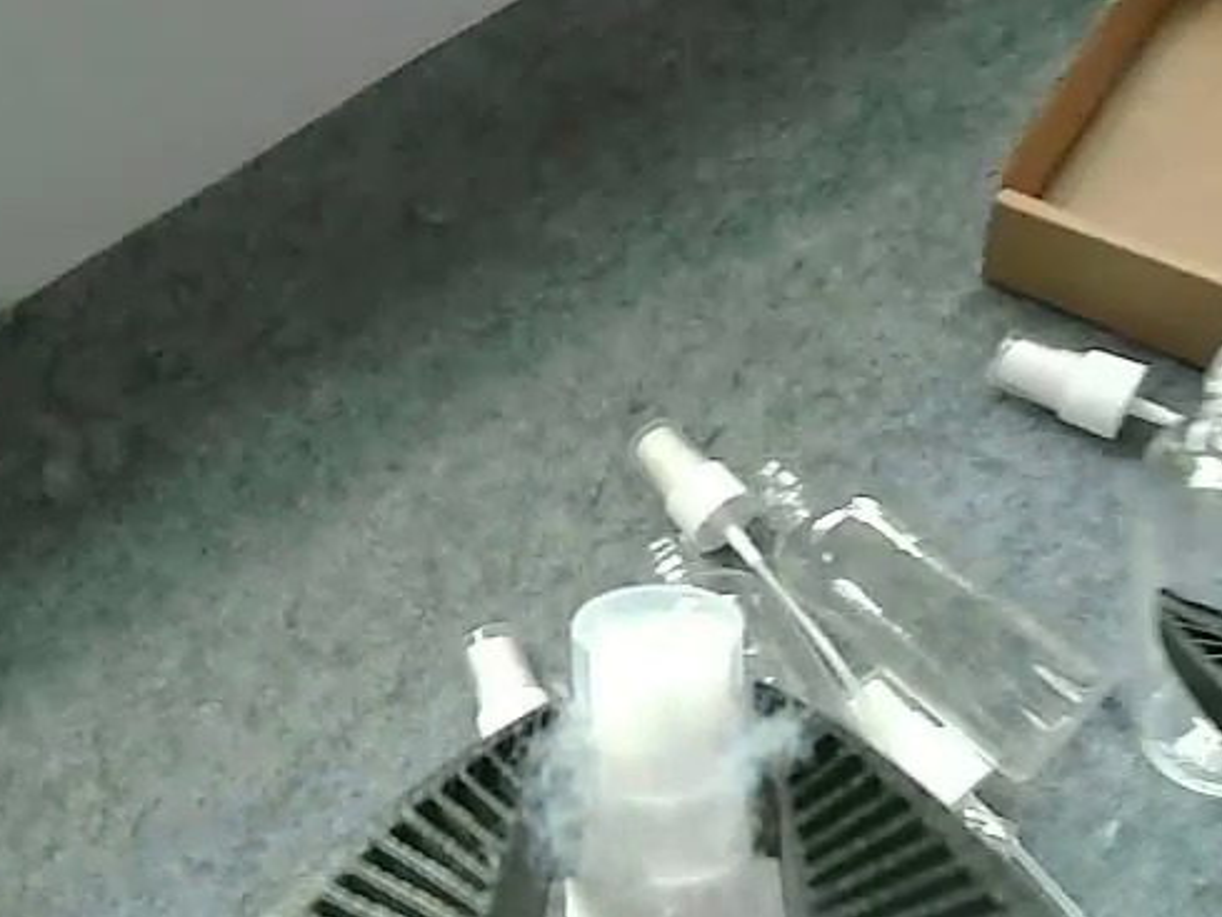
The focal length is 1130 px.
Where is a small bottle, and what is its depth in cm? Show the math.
Pixel: (883, 588)
Endpoints: (758, 486), (1069, 736)
Size in the image = sqrt((1069 - 758)^2 + (736 - 486)^2) = 399 px
Physical size ≈ 11.5 cm
Depth = focal length * physical size / size in the image = 1130 * 11.5 / 399 = 32.6 cm
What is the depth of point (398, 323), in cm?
39.8
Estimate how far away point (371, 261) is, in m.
0.410
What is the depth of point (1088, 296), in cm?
34.2
